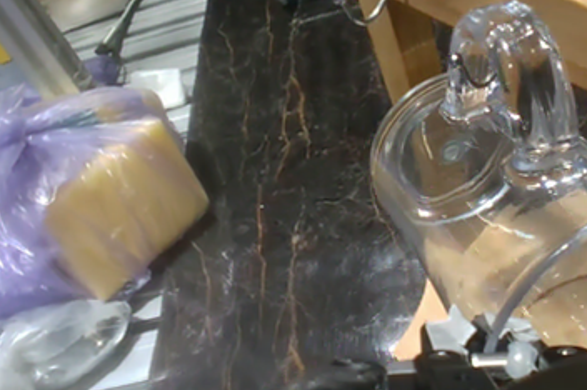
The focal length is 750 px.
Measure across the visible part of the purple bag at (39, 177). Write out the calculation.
Real size: about 14.4 cm
Opposite edges: (18, 87), (68, 300)
Size in the image = sqrt((68 - 18)^2 + (300 - 87)^2) = 219 px
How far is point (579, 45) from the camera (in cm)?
22.3
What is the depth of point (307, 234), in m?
0.488
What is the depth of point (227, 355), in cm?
44.1
